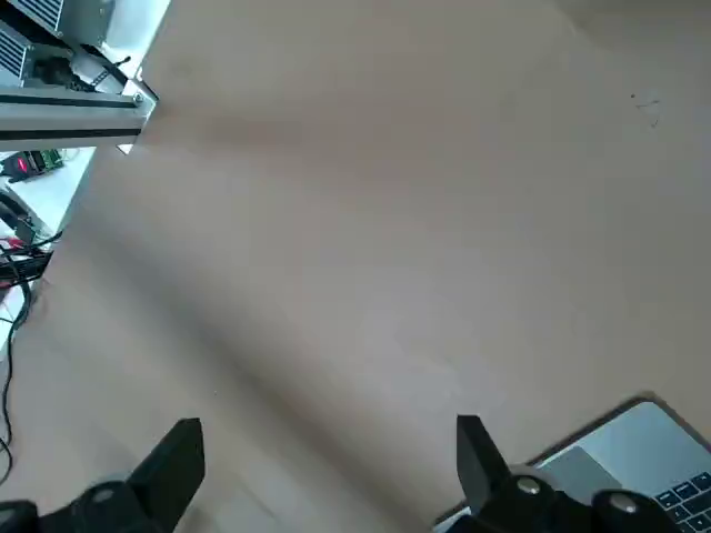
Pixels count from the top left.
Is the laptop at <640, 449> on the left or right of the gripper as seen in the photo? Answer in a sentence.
The lateral correction needed for the laptop at <640, 449> is to the right.

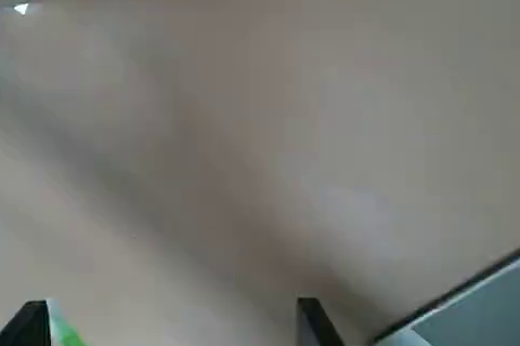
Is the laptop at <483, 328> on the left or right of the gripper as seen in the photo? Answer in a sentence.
The lateral correction needed for the laptop at <483, 328> is to the right.

